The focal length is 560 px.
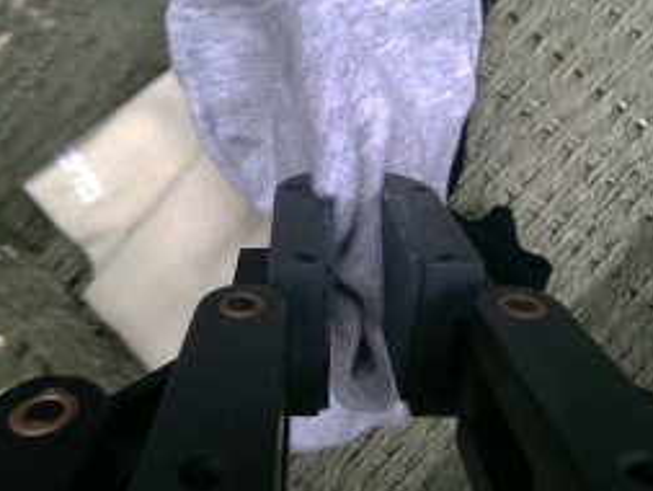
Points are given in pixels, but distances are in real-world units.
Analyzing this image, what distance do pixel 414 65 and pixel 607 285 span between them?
124 mm

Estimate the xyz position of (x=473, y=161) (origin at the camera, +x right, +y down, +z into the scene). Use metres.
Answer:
(0.054, -0.031, 0.207)

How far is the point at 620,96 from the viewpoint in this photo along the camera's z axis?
0.20 metres

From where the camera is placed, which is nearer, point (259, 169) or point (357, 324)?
point (357, 324)

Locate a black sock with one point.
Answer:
[494,251]

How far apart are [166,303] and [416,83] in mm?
97

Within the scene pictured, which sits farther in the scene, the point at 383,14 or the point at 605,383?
the point at 383,14

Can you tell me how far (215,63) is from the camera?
0.14 meters

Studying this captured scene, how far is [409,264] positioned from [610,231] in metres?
0.15

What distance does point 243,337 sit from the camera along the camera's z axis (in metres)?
0.07

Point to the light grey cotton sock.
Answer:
(334,81)

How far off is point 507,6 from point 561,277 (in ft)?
0.33

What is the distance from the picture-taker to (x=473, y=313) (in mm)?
79

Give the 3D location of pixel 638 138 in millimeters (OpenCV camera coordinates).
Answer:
(114, -39, 206)

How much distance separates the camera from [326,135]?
0.11 m

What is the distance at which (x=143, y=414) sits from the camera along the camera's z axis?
0.228 ft

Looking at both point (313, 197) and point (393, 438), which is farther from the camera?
point (393, 438)

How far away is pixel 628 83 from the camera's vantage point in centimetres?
20.5

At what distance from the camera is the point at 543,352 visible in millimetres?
68
